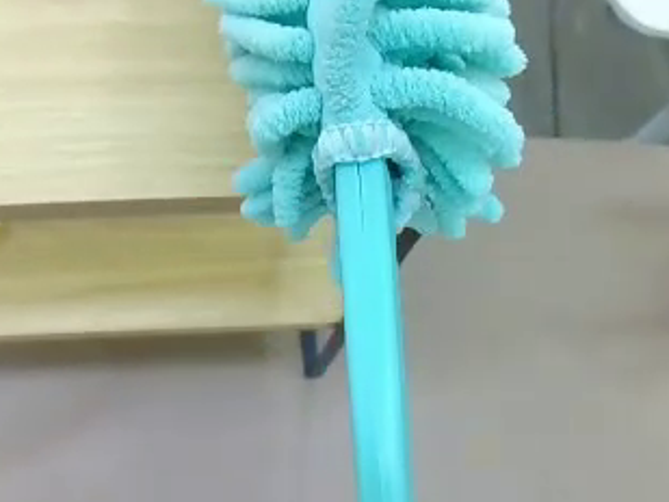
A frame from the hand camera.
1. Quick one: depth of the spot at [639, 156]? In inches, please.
28.4 in
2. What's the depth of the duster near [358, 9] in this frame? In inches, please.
5.3 in
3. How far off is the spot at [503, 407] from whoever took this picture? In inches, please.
24.1 in
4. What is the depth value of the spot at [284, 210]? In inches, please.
6.3 in
